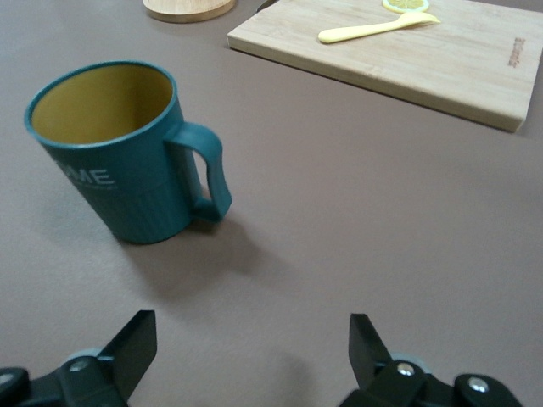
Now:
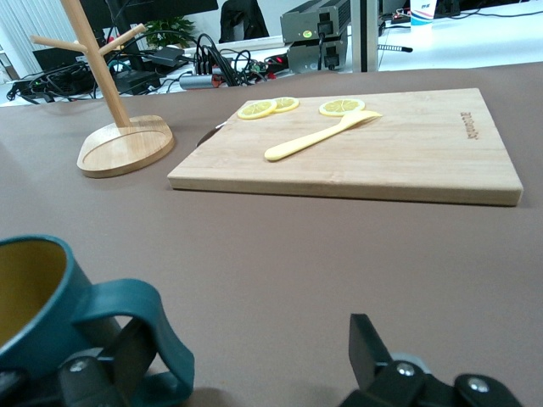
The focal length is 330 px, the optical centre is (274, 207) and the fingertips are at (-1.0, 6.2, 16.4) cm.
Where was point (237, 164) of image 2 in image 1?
[292, 38]
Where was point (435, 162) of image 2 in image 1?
[465, 79]
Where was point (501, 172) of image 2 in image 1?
[516, 101]
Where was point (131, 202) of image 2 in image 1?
[191, 51]
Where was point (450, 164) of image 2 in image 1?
[478, 84]
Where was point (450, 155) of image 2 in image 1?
[482, 76]
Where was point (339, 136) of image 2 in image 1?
[391, 34]
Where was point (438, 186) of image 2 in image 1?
[457, 100]
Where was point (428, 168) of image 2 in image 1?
[456, 83]
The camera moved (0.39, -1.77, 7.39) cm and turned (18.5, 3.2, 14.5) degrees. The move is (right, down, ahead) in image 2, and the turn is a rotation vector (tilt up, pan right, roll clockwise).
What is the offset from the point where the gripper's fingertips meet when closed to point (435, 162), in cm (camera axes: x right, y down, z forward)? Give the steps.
Same point in image 1: (465, 79)
Lens distortion: small
Corrected for the turn = (465, 79) rotated by (-18.5, -3.2, -14.5) degrees = (406, 156)
Shift in x = 406 - 435 = -29 px
Pixels from centre = 406 - 274 = 132 px
Depth = (focal length × move right - pixels from centre × move ahead) / shift = (330 × 0.39 - 132 × 7.39) / (-29) = (128.7 - 975.48) / (-29) = -846.78 / (-29) = 29.2 cm
Right of the camera ≈ 14.4 cm
Down from the camera ≈ -4.0 cm
Offset = (right, down, depth) - fingertips = (14.4, -4.0, 29.2) - (-1.0, 6.2, 16.4) = (15.4, -10.2, 12.8) cm
If I closed now, would that point be between the fingertips? no
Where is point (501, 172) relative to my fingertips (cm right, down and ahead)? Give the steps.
Same point in image 1: (516, 101)
Lens distortion: small
Corrected for the turn = (516, 101) rotated by (-18.5, -3.2, -14.5) degrees = (456, 163)
Shift in x = 456 - 501 = -45 px
Pixels from centre = 456 - 274 = 182 px
Depth = (focal length × move right - pixels from centre × move ahead) / shift = (330 × 0.39 - 182 × 7.39) / (-45) = (128.7 - 1344.98) / (-45) = -1216.28 / (-45) = 27.0 cm
Right of the camera ≈ 18.9 cm
Down from the camera ≈ -2.9 cm
Offset = (right, down, depth) - fingertips = (18.9, -2.9, 27.0) - (-1.0, 6.2, 16.4) = (19.9, -9.1, 10.6) cm
If I closed now, would that point be between the fingertips? no
